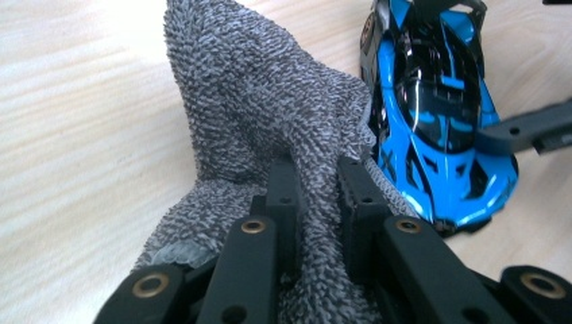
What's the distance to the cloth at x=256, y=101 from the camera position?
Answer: 92 millimetres.
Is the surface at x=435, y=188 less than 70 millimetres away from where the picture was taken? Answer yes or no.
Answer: No.
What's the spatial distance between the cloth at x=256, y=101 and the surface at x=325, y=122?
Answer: 23 millimetres.
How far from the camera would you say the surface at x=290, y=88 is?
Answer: 91 millimetres.
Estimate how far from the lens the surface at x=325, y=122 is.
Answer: 88 millimetres.
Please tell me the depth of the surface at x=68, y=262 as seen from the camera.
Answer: 107 millimetres.
